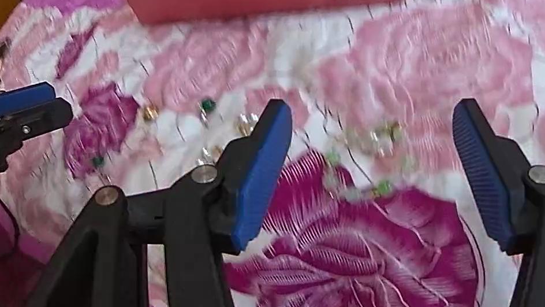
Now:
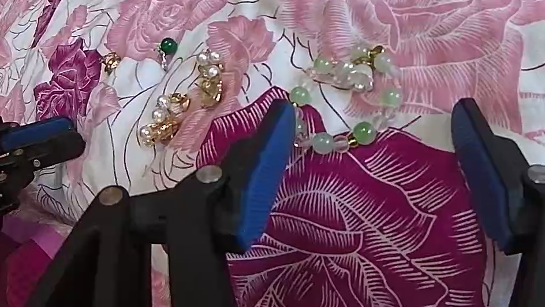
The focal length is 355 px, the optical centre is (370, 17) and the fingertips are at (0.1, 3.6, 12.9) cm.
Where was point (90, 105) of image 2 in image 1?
[126, 146]
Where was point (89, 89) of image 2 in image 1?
[125, 132]
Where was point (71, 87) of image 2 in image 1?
[103, 125]
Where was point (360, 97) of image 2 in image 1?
[381, 160]
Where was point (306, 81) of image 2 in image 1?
[337, 146]
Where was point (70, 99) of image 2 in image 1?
[99, 135]
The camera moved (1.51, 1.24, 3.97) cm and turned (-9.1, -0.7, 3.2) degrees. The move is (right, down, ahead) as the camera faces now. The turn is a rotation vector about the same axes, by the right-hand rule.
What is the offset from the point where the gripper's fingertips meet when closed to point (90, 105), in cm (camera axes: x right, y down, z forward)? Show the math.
Match in image 1: (126, 146)
Lens distortion: too large to triangulate
Depth by eye ≈ 16.4 cm
Right of the camera ≈ -17.4 cm
Down from the camera ≈ 5.5 cm
Offset = (right, down, depth) - fingertips = (-17.4, 5.5, 16.4) - (0.1, 3.6, 12.9) = (-17.5, 1.9, 3.5) cm
Between the fingers? no
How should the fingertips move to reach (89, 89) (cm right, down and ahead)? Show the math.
Match in image 1: (125, 132)
Lens distortion: too large to triangulate
Depth by eye ≈ 17.4 cm
Right of the camera ≈ -18.3 cm
Down from the camera ≈ 4.7 cm
Offset = (right, down, depth) - fingertips = (-18.3, 4.7, 17.4) - (0.1, 3.6, 12.9) = (-18.4, 1.1, 4.5) cm
Between the fingers? no
